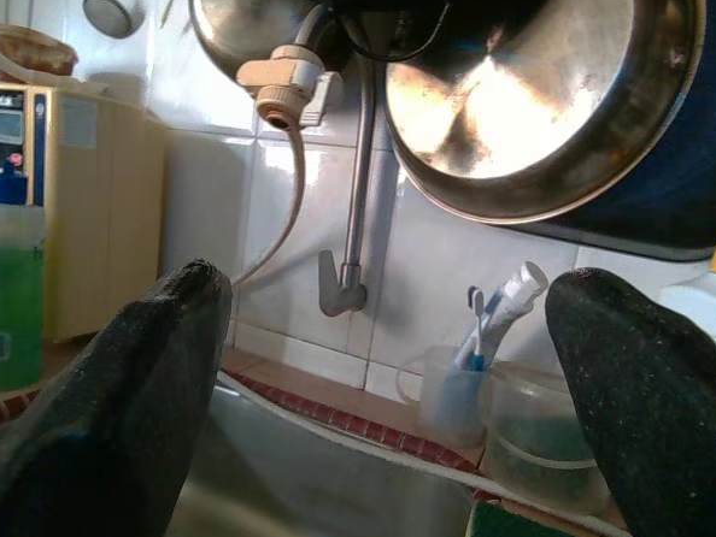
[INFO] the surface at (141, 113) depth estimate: 58cm
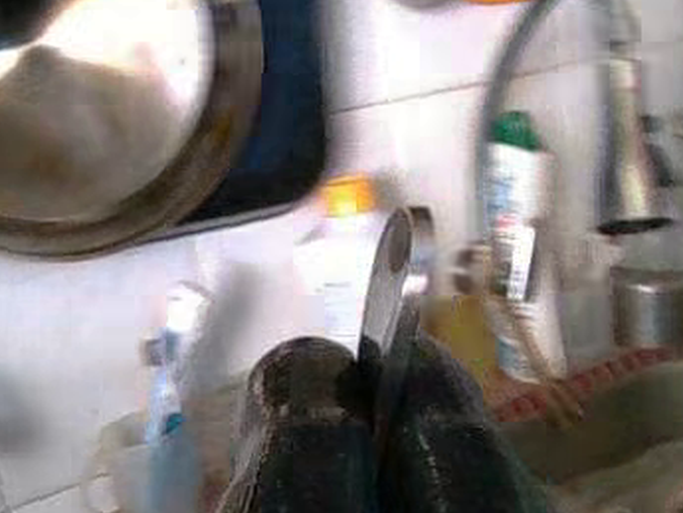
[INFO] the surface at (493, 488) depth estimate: 7cm
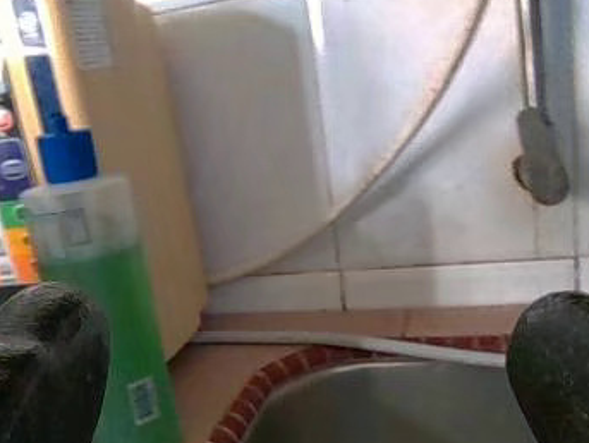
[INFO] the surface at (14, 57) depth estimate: 43cm
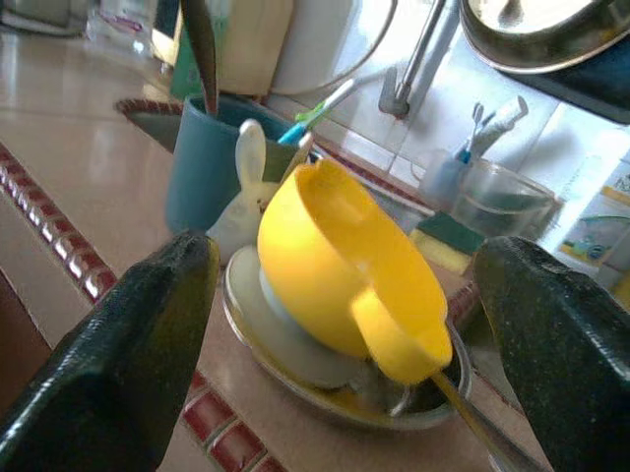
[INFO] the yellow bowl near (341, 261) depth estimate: 16cm
